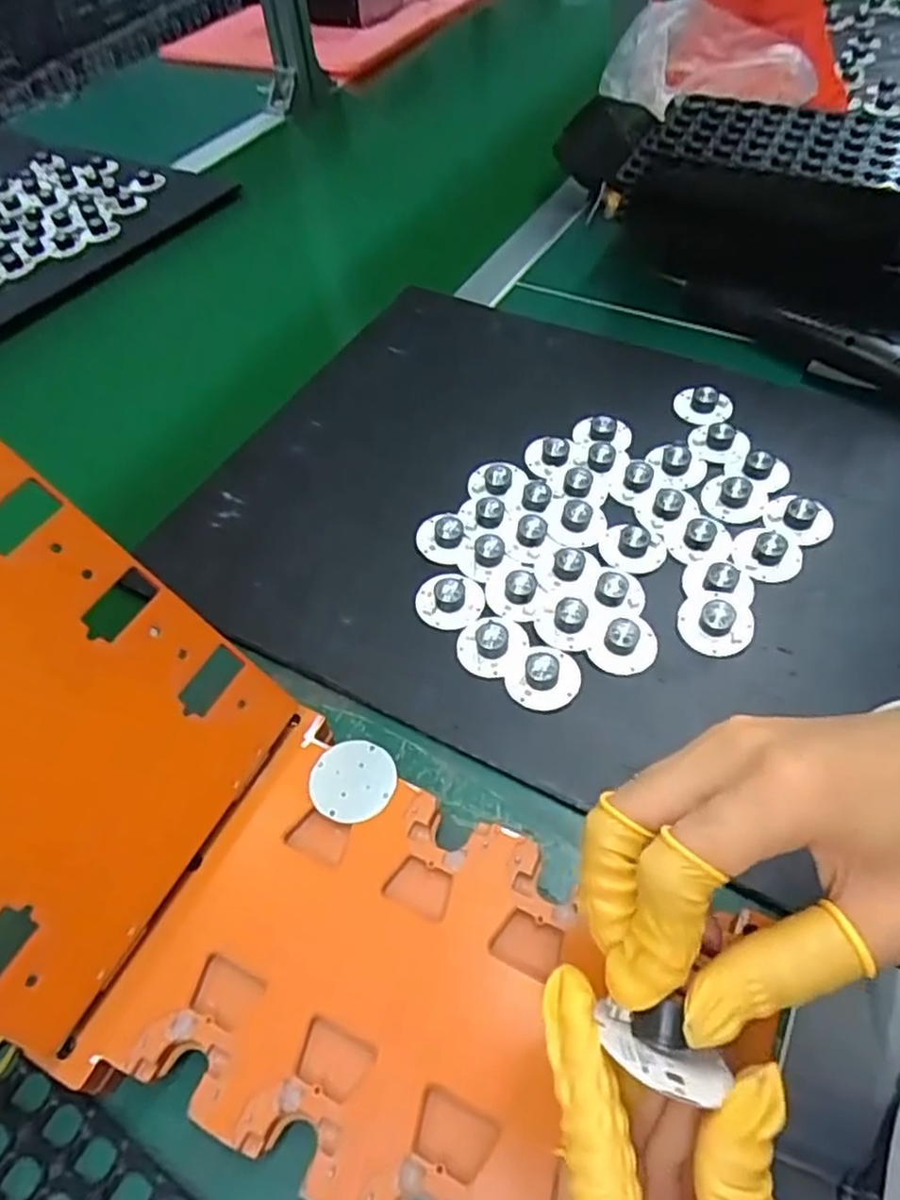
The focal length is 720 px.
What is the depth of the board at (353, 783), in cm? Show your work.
Endpoints: (308, 782), (398, 782)
Real size ≈ 4.2 cm
Size in the image = 398 - 308 = 90 px
Distance from the camera = focal length × real size / size in the image = 720 × 4.2 / 90 = 33.6 cm
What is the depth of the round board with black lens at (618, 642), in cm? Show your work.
Endpoints: (587, 649), (658, 649)
Real size ≈ 3.9 cm
Size in the image = 658 - 587 = 71 px
Distance from the camera = focal length × real size / size in the image = 720 × 3.9 / 71 = 39.5 cm
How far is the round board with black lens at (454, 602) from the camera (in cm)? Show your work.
Endpoints: (414, 602), (485, 602)
Real size ≈ 4.1 cm
Size in the image = 485 - 414 = 71 px
Distance from the camera = focal length × real size / size in the image = 720 × 4.1 / 71 = 41.6 cm
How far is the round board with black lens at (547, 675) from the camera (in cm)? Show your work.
Endpoints: (504, 679), (581, 679)
Real size ≈ 4.1 cm
Size in the image = 581 - 504 = 77 px
Distance from the camera = focal length × real size / size in the image = 720 × 4.1 / 77 = 38.3 cm
